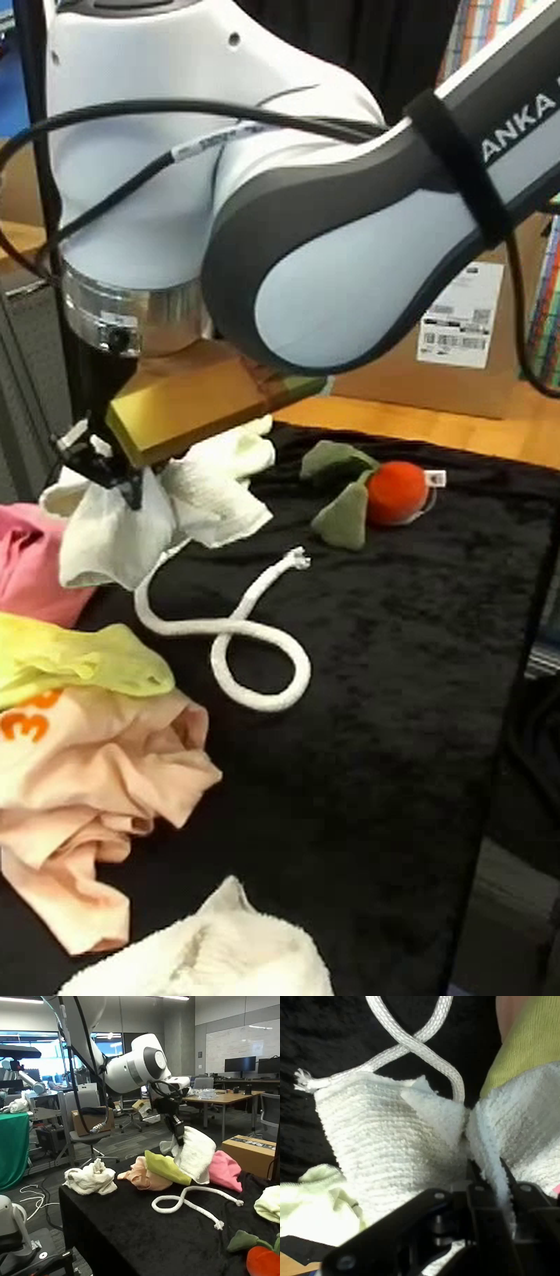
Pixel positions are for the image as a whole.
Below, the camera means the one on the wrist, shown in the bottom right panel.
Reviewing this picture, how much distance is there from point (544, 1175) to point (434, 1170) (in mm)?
64

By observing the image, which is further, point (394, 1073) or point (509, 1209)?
point (394, 1073)

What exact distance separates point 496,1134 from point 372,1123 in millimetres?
75

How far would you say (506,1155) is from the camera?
15.7 centimetres

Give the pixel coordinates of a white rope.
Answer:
(412, 1044)

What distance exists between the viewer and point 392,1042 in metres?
0.315

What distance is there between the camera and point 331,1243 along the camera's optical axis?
0.473 metres

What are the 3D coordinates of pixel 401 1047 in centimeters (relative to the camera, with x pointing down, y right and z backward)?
(-9.5, -1.9, -30.7)

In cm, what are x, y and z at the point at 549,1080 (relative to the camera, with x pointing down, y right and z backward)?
(-3.2, 7.5, -16.1)

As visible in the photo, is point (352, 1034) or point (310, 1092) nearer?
point (352, 1034)

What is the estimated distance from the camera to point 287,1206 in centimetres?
42.9

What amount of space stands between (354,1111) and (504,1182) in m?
0.102

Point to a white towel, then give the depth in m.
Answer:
(391, 1147), 0.174 m

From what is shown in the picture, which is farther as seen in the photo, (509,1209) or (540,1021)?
(540,1021)

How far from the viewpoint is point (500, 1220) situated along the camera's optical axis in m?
0.096

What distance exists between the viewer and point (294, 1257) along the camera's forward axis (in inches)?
22.61

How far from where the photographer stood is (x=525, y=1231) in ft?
0.364

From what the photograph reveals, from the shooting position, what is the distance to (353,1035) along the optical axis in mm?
317

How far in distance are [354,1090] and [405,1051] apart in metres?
0.143
